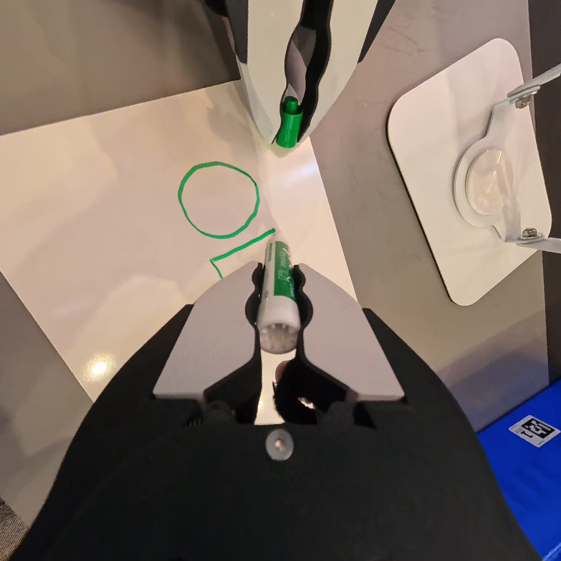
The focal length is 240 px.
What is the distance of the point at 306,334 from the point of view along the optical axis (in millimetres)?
82

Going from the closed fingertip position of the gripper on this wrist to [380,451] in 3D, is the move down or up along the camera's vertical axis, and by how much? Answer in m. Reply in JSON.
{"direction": "down", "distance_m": 0.044}

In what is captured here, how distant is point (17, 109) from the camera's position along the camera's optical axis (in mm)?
138

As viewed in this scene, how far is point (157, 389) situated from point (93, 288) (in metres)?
0.140

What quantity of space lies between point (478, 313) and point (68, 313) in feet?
1.297

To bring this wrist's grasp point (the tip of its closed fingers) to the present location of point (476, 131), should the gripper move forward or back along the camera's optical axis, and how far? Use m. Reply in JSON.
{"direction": "forward", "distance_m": 0.087}

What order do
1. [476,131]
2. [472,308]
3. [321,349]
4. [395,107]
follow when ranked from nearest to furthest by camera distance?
1. [321,349]
2. [395,107]
3. [476,131]
4. [472,308]

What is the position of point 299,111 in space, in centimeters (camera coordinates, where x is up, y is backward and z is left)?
(11.5, -16.0, -1.3)

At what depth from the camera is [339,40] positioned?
0.127 metres

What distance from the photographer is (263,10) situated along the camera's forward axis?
0.106 meters

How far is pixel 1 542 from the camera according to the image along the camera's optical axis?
0.861 meters

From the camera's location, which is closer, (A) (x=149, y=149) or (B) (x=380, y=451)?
(B) (x=380, y=451)

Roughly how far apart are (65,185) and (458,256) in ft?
1.129

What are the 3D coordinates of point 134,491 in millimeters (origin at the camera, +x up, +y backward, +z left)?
(-38, -43, 26)

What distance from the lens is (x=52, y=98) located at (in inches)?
5.59

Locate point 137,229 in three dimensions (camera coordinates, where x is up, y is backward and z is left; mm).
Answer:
(36, -165, 100)

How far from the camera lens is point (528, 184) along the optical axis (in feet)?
0.854

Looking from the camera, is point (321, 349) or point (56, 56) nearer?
point (321, 349)

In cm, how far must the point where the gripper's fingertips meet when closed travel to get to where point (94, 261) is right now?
12.7

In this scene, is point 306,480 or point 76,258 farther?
point 76,258

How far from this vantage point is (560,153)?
0.273 m

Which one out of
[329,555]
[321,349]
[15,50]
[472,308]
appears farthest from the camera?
[472,308]

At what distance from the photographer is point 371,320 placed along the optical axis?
89 mm

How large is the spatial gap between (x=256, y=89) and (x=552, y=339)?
1.565 ft

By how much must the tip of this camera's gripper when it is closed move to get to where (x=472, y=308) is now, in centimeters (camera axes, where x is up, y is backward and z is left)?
(-4.1, -12.9, -22.4)

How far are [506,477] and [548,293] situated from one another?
23.0cm

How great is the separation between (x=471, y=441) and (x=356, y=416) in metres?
0.025
